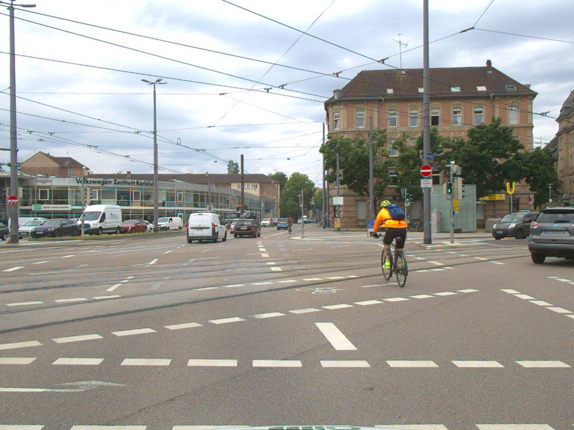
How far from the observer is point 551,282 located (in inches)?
506

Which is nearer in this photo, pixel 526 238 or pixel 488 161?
pixel 526 238

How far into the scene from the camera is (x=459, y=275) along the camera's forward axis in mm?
13951

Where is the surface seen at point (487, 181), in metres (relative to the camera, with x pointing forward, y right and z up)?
(65.07, 22.52, 3.60)

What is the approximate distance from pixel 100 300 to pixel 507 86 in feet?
229

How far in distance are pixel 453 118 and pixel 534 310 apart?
69503 mm

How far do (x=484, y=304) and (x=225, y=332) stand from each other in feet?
15.8

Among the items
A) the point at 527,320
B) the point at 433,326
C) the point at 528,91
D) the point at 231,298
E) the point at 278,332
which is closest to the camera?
the point at 278,332

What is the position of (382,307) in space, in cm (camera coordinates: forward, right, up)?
(925, 152, -141)

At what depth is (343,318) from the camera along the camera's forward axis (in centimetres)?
828

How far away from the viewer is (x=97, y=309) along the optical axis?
870cm

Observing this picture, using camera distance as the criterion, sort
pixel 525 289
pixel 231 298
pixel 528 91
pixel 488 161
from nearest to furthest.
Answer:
pixel 231 298 → pixel 525 289 → pixel 488 161 → pixel 528 91

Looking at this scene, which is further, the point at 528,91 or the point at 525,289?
the point at 528,91

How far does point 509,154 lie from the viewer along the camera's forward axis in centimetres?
6253

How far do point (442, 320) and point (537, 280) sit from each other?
609cm

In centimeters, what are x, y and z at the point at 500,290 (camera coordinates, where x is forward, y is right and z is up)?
(1147, 422, -142)

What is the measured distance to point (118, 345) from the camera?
6.62 m

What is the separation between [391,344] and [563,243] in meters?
11.5

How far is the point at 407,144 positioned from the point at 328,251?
5087 cm

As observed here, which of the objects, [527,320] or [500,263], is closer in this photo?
[527,320]

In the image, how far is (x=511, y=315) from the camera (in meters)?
8.78

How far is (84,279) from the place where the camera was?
13591mm

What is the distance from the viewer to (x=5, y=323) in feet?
25.1
